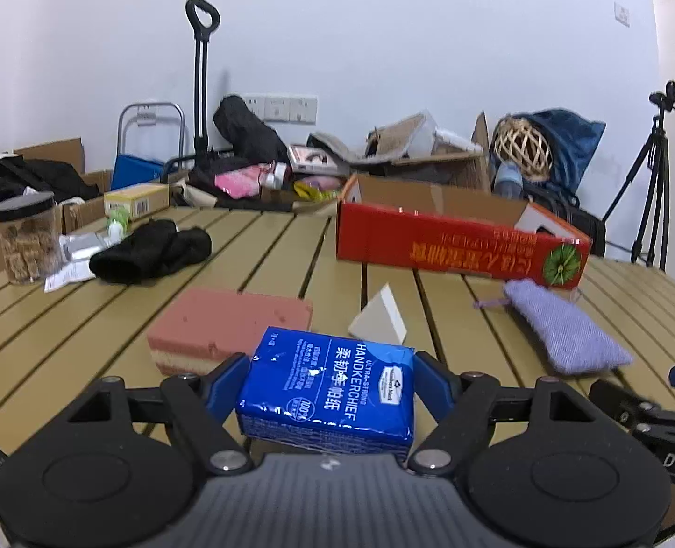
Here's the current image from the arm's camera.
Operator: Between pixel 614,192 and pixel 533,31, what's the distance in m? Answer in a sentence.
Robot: The direct distance between pixel 614,192 and pixel 533,31 works out to 0.681 meters.
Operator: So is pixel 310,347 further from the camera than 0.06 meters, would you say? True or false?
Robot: true
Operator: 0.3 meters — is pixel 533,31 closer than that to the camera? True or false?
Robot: false
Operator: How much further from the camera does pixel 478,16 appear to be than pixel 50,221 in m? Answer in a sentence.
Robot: With pixel 50,221 set to zero depth, pixel 478,16 sits at 0.550 meters.
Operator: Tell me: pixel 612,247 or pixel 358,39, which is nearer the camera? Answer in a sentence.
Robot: Of pixel 612,247 and pixel 358,39, the lower depth value goes to pixel 358,39.
